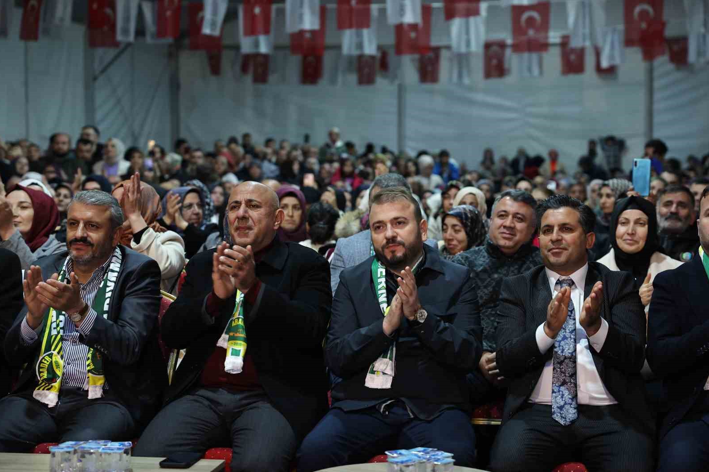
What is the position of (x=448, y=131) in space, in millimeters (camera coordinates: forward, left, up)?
(23236, -2441, 2726)

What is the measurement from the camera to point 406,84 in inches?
918

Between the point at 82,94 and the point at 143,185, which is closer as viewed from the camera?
the point at 143,185

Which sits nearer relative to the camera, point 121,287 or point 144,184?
point 121,287

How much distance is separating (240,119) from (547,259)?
19.6 m

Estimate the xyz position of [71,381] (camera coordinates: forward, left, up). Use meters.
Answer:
(4.26, 1.35, -0.70)

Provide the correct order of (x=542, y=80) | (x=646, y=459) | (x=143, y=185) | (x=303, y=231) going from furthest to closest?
(x=542, y=80)
(x=303, y=231)
(x=143, y=185)
(x=646, y=459)

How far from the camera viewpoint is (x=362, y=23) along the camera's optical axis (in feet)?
50.4

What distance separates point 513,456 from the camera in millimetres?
3861

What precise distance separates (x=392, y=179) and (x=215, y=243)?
136cm

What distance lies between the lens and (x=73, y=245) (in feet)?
14.2

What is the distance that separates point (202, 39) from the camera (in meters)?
17.5

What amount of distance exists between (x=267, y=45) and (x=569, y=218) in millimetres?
12862

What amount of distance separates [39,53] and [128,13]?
3.07 m

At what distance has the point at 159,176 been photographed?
13.0 m

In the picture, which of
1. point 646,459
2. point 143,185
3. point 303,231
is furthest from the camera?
point 303,231

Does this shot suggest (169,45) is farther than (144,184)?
Yes

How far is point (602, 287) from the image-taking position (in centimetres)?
392

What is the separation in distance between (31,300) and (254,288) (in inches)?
40.1

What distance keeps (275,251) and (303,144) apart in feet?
56.2

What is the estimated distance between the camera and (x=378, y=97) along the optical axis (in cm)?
2320

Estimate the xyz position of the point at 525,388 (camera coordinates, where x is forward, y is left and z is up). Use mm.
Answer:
(4055, -778, -692)

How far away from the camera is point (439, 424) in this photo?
4.00 meters
